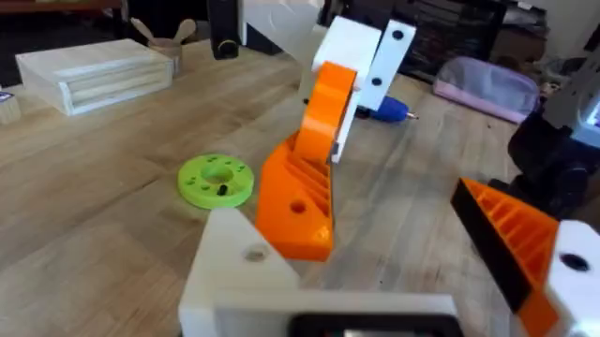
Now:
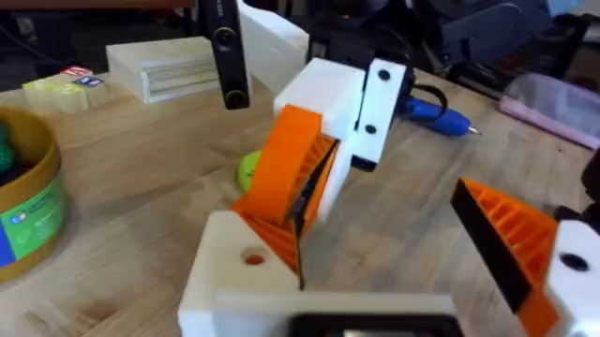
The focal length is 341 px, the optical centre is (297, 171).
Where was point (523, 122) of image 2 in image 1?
[456, 103]
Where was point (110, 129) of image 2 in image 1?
[27, 148]
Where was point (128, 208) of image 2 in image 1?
[54, 234]
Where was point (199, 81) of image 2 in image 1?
[128, 88]
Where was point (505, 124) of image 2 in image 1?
[440, 107]
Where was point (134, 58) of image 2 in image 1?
[49, 67]
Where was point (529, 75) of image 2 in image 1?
[457, 58]
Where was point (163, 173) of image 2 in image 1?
[93, 191]
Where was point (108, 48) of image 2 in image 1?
[18, 57]
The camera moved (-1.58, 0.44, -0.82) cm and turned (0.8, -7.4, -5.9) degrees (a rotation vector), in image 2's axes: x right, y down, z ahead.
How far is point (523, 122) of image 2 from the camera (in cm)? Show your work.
In image 1: (456, 103)
Lens distortion: small
Corrected for the turn = (456, 103) rotated by (-0.8, 7.4, 5.9) degrees = (519, 123)
Shift in x = 519 - 523 = -4 px, too small to triangulate
Depth by eye ≈ 80.7 cm
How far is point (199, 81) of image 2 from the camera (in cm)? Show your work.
In image 1: (128, 88)
Lens distortion: small
Corrected for the turn = (128, 88) rotated by (-0.8, 7.4, 5.9) degrees = (189, 83)
Shift in x = 189 - 199 = -10 px
Pixels from centre = 189 - 297 = -108 px
Depth = (focal length * move right - pixels from centre * move ahead) / shift = (341 * (-1.58) - (-108) * (-0.82)) / (-10) = (-538.78 - 88.56) / (-10) = -627.34 / (-10) = 62.7 cm
